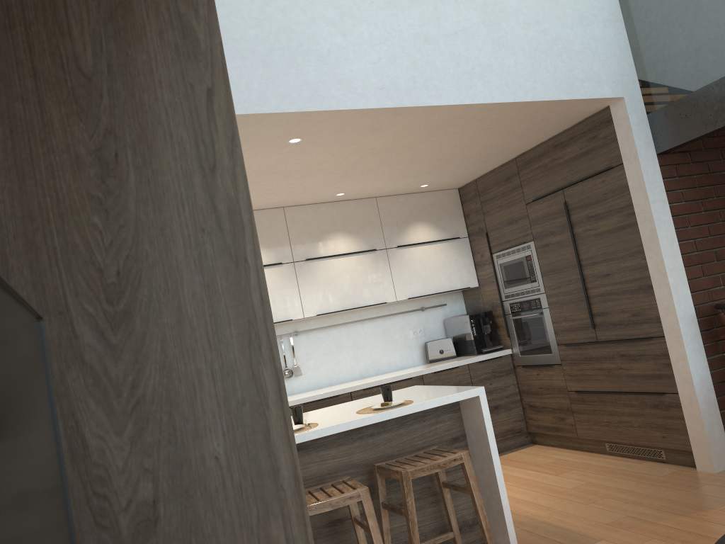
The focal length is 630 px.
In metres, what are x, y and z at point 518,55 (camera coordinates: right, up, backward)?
(0.93, 1.29, -3.76)

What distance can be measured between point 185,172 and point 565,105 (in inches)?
150

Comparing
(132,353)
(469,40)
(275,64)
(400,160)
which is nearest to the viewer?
(132,353)

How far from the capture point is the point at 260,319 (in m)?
0.57

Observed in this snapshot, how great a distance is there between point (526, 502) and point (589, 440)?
1.14 metres

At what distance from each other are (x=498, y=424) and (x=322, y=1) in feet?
12.1

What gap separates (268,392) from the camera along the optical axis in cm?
56

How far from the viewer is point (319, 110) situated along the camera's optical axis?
10.5ft

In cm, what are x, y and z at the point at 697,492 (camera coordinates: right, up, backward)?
(189, -125, -355)

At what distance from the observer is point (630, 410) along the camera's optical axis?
4363mm

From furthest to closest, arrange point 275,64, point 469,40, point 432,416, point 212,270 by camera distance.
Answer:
point 469,40 → point 432,416 → point 275,64 → point 212,270

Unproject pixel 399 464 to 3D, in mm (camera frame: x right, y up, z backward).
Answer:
(180, -931, -3042)

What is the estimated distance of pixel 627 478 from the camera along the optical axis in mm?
4043

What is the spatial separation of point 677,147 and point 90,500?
13.9 ft

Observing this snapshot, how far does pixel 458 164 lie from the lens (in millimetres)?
4984

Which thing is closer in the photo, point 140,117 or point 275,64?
point 140,117

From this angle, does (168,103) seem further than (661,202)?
No

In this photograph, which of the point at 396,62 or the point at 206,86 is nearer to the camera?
the point at 206,86

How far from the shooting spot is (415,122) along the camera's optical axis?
146 inches

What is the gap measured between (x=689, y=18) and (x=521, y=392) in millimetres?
3154

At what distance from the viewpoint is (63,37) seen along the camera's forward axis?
0.54m

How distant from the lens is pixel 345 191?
202 inches

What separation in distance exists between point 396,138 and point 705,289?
2207 millimetres
